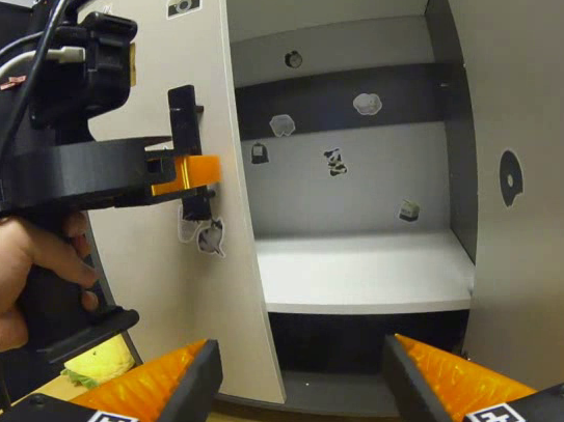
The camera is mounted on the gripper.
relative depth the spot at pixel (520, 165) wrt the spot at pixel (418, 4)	-9.8in
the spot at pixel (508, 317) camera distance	7.4in
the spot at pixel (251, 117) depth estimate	23.8in
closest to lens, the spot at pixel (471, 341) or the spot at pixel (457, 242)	The spot at pixel (471, 341)
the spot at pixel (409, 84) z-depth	19.8in
